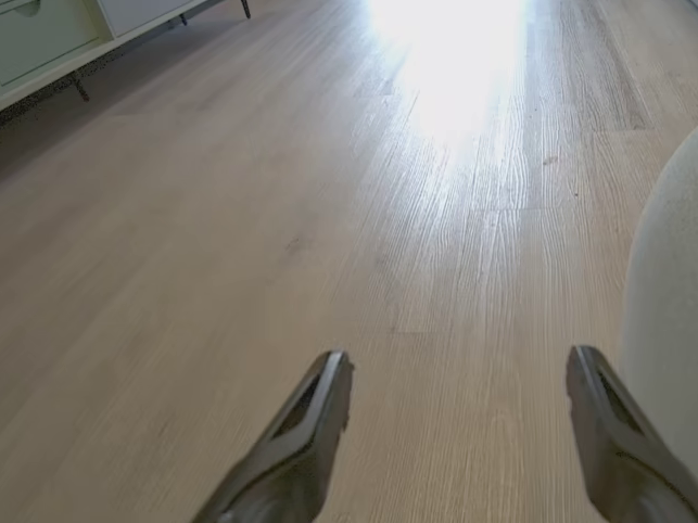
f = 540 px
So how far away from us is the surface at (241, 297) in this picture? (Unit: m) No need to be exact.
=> That's 0.84 m.
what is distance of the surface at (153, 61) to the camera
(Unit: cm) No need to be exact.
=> About 210 cm from the camera.
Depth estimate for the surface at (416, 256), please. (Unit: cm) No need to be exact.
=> Approximately 82 cm.
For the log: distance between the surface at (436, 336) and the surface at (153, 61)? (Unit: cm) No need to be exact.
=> Roughly 183 cm.
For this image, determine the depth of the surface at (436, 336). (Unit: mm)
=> Approximately 677 mm.
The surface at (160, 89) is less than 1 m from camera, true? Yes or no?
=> No
